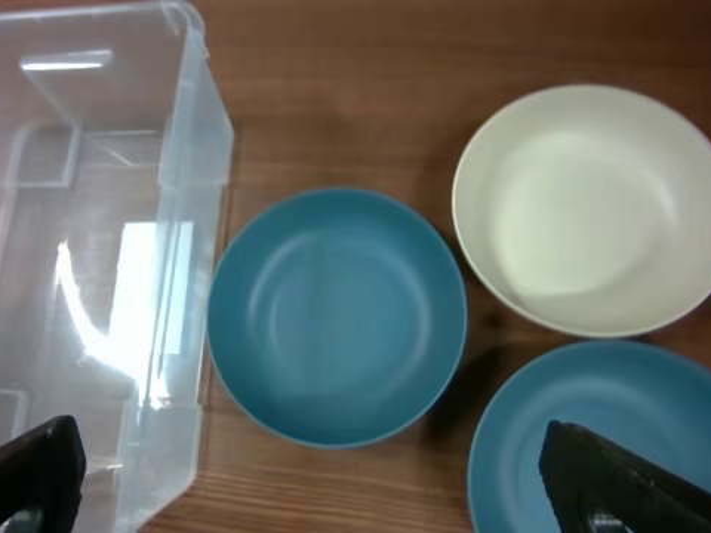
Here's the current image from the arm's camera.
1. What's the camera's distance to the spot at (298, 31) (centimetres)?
Maybe 49.3 cm.
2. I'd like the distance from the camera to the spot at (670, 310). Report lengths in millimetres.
About 371 mm from the camera.
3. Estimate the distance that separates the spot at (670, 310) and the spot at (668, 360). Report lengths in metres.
Around 0.038 m, point to point.
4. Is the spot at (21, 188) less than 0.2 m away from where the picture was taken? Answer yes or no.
no
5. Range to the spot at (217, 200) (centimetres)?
It's about 43.1 cm away.
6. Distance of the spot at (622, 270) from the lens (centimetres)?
Roughly 40.8 cm.
